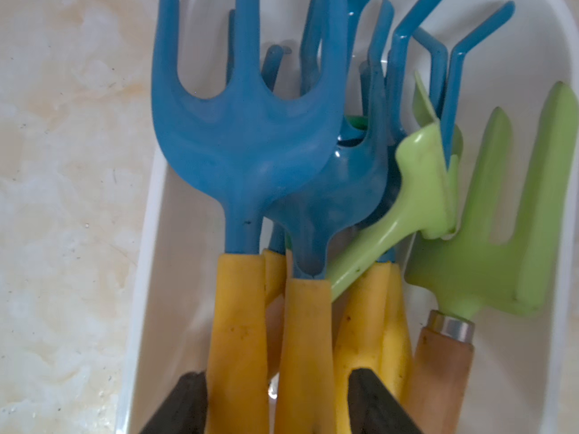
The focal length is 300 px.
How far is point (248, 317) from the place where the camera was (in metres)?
0.10

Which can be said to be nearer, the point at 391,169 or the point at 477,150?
the point at 391,169

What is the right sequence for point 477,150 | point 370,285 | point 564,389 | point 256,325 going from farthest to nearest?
point 564,389 → point 477,150 → point 370,285 → point 256,325

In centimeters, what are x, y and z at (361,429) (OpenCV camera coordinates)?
(2.0, 5.5, 8.3)

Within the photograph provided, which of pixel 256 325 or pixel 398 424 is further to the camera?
pixel 256 325

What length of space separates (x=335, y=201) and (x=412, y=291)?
0.09 m

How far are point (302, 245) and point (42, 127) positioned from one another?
0.589 feet

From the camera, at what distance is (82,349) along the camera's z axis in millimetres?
171

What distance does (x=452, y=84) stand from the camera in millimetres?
152

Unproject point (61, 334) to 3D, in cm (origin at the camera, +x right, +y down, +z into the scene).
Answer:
(-13.6, 6.6, 17.1)

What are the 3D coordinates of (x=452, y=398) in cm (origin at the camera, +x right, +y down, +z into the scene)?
(7.0, 7.4, 13.3)

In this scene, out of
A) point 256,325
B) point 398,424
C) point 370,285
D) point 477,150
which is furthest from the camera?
point 477,150

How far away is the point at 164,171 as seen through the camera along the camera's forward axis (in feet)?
0.39

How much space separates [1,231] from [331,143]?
0.20m

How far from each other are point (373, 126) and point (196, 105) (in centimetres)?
7.4

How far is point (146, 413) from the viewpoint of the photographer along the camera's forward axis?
11.9 cm

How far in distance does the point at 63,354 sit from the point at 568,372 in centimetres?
30.4

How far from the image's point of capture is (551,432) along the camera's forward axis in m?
0.12

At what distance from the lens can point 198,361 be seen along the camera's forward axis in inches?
6.55

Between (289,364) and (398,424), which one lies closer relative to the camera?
(398,424)

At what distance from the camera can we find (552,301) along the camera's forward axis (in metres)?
0.12

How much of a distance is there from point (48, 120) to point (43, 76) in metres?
0.03

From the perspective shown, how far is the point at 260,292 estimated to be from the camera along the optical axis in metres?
0.10
